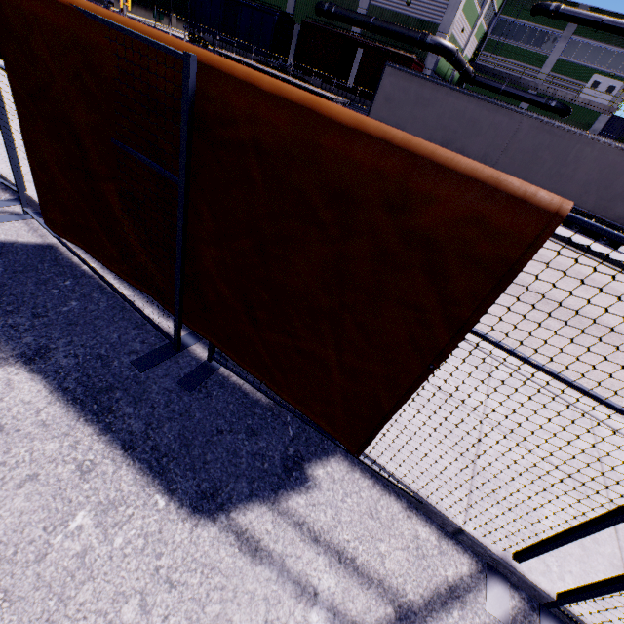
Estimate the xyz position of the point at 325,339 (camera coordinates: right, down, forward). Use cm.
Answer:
(9, 18, 205)

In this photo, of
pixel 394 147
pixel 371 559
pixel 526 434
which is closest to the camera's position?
pixel 394 147

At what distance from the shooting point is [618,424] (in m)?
3.87

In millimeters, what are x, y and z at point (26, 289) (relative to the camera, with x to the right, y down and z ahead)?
(-2756, -221, 3016)

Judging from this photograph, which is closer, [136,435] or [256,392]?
[136,435]

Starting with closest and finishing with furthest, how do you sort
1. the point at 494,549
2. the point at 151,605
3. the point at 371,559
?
the point at 151,605 → the point at 371,559 → the point at 494,549

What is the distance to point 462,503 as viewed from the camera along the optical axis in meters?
2.49

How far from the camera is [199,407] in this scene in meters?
2.61

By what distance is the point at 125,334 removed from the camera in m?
2.95

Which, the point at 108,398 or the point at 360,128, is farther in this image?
the point at 108,398

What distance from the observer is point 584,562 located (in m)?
2.41

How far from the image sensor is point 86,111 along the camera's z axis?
2.26 m

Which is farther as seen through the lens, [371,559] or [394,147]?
[371,559]

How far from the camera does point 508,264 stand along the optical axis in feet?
4.49

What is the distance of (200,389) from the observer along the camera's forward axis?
8.99ft

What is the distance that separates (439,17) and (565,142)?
69.4ft

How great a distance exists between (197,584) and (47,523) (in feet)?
3.07

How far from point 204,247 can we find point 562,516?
12.1 feet

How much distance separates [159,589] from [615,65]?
2075 inches

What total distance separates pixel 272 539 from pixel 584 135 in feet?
63.5

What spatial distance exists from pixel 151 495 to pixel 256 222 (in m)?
1.90

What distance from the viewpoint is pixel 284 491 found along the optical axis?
230cm

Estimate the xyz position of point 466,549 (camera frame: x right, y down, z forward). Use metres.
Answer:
(1.17, 1.80, 2.37)
